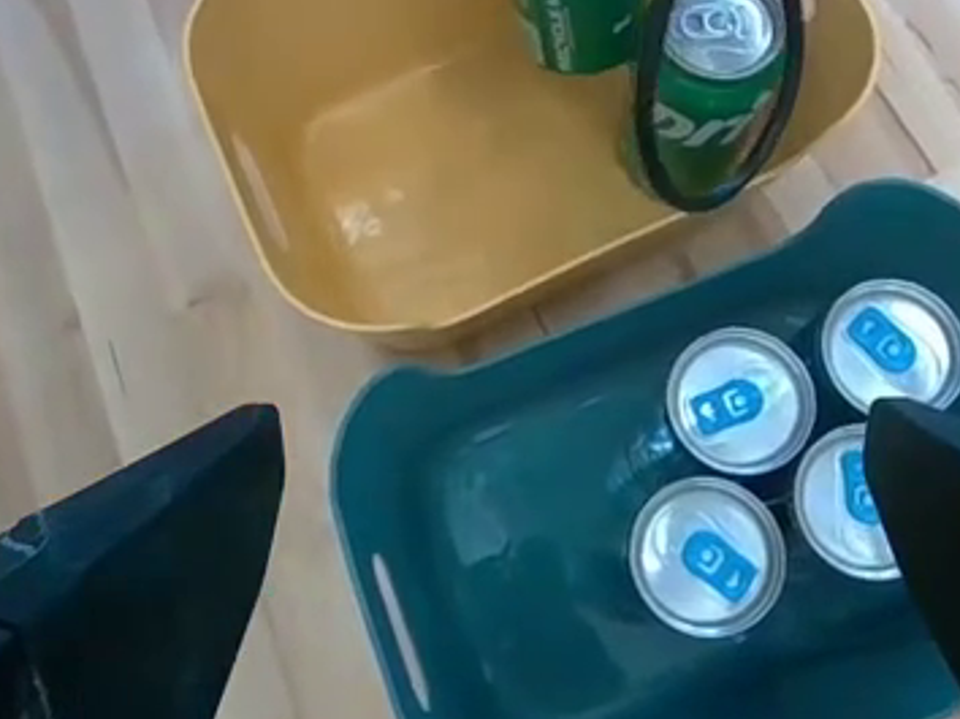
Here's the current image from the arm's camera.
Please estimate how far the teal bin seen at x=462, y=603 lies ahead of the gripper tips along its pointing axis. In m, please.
roughly 0.243 m
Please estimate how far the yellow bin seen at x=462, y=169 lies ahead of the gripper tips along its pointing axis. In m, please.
roughly 0.377 m
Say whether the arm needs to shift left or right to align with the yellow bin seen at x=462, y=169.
left
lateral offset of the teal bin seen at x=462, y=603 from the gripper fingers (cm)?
3.4 cm to the left
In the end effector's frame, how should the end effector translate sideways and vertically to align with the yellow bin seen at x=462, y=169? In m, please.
0.037 m to the left, 0.048 m down
